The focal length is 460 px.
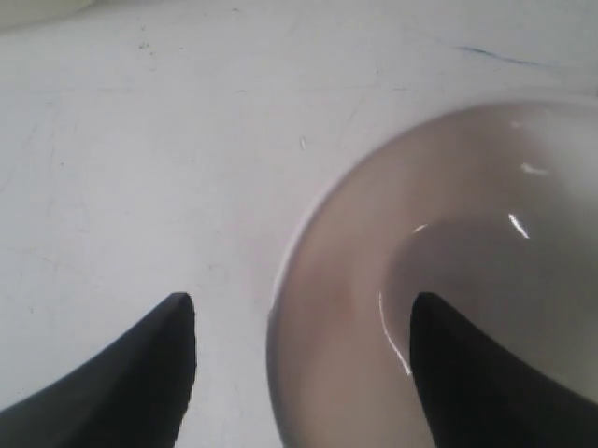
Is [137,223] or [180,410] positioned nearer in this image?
[180,410]

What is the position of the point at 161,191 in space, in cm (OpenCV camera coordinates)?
(-4.6, -0.4, 15.5)

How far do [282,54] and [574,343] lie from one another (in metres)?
0.133

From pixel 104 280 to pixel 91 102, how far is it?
0.060 m

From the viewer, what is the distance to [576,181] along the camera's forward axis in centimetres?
14.8

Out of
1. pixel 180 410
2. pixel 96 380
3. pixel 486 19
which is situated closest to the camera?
pixel 96 380

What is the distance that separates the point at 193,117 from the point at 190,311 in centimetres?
7.1

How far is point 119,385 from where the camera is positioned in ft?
0.248

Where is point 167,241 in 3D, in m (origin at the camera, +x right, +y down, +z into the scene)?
(-0.044, 0.013, 0.155)

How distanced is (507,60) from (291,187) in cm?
8.0

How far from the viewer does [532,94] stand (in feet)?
0.485

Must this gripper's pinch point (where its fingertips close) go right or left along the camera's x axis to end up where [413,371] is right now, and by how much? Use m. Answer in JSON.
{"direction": "right", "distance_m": 0.027}

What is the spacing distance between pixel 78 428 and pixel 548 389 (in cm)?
7.1

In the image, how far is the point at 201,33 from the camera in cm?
15.3

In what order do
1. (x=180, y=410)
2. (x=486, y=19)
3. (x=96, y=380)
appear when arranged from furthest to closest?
(x=486, y=19) → (x=180, y=410) → (x=96, y=380)

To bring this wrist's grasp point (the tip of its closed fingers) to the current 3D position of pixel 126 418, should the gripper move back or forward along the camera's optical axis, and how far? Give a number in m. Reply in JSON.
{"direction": "back", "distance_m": 0.044}

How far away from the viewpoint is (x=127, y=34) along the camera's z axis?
0.505ft

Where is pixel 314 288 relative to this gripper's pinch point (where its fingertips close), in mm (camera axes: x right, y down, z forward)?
(4, -3, 33)

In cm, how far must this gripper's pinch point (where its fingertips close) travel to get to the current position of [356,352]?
4.1

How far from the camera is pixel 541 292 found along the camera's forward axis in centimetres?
15.0

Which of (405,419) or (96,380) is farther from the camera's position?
(405,419)

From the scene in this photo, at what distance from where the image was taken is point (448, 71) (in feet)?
0.489

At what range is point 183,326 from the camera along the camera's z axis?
0.344 feet

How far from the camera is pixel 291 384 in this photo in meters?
0.153

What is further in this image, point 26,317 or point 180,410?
point 26,317

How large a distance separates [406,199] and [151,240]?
86 millimetres

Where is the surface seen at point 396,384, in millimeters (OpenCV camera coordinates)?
(33, 60, 153)
